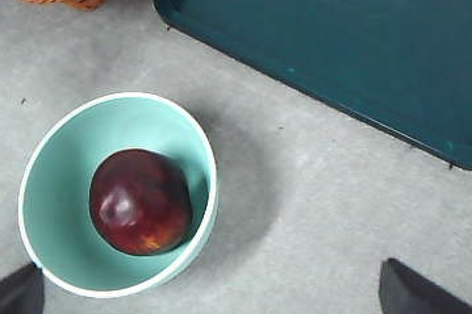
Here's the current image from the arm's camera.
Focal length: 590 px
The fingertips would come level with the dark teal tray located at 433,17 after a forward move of 27.5 centimetres.
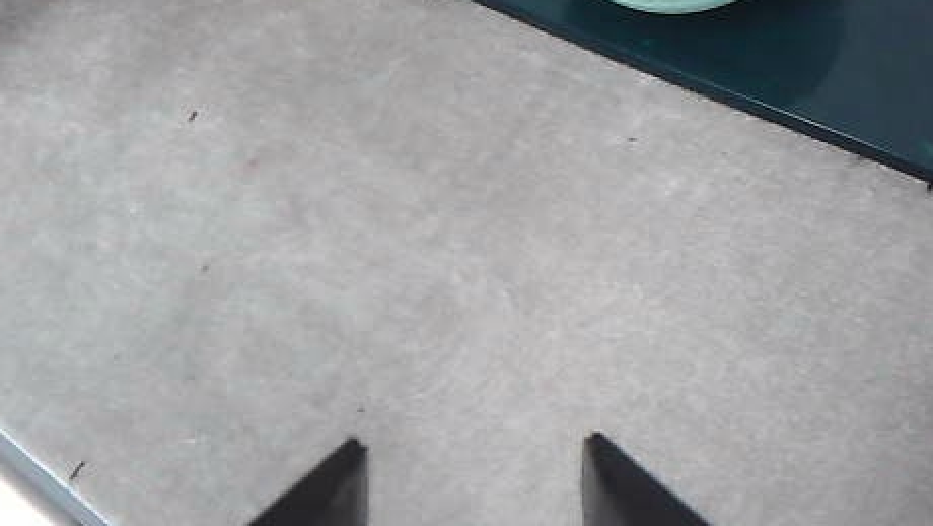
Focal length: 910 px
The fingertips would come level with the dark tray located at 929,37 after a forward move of 22.8 centimetres.
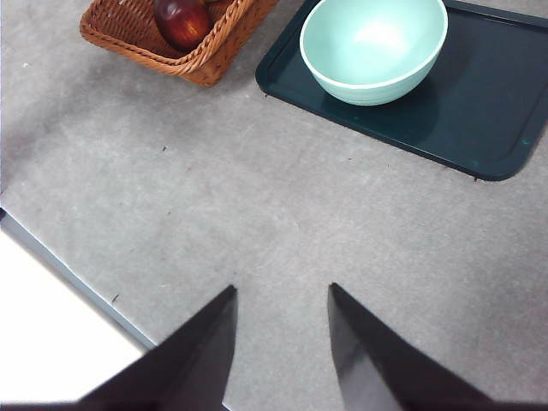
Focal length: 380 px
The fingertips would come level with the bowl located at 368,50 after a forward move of 30.3 centimetres.
